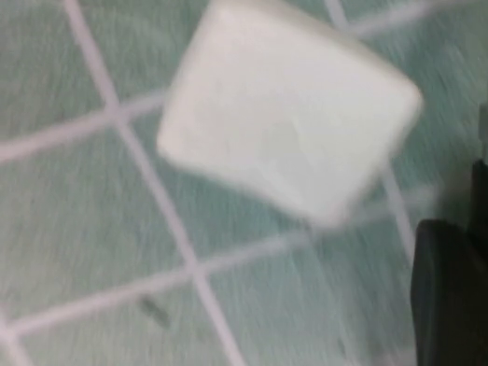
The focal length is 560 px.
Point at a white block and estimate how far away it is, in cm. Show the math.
Pixel: (283, 109)
Edge pixels: (183, 58), (379, 166)
Span in the image = √((379 - 183)² + (166 - 58)²) = 224 px
True span ≈ 3.7 cm
Distance = focal length × true span / span in the image = 560 × 3.7 / 224 = 9.2 cm
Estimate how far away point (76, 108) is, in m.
0.132
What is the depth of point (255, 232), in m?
0.141
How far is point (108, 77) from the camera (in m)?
0.130
